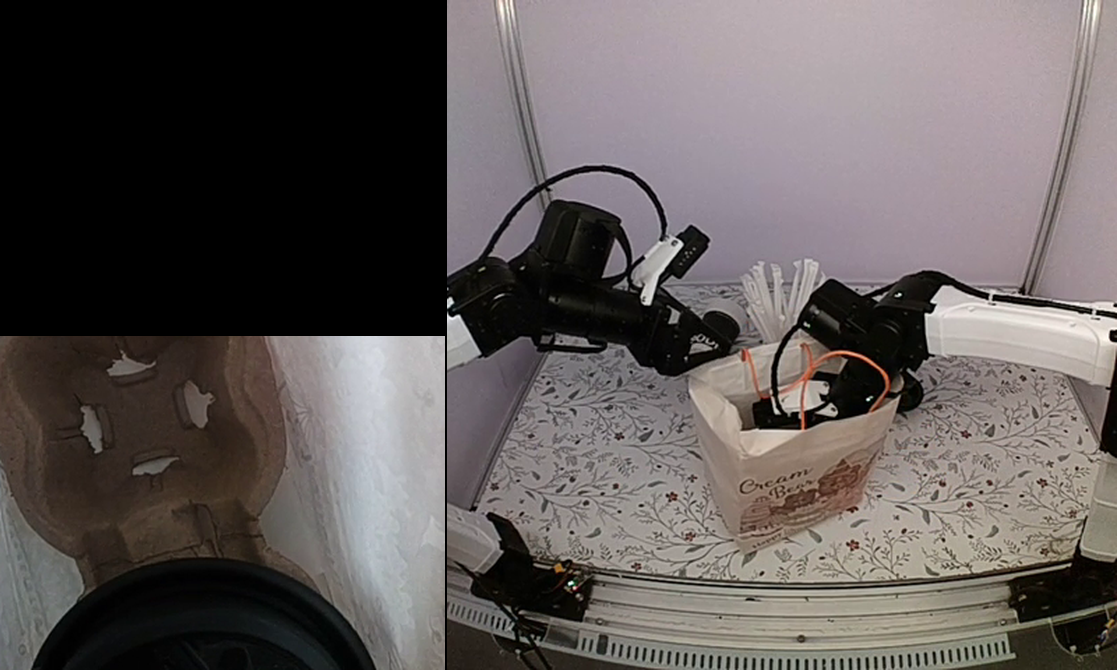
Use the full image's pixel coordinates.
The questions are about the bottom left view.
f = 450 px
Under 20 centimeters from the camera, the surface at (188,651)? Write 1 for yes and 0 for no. 1
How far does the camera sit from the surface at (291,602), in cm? I'd say 8.8 centimeters.
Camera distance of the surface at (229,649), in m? Estimated at 0.080 meters.
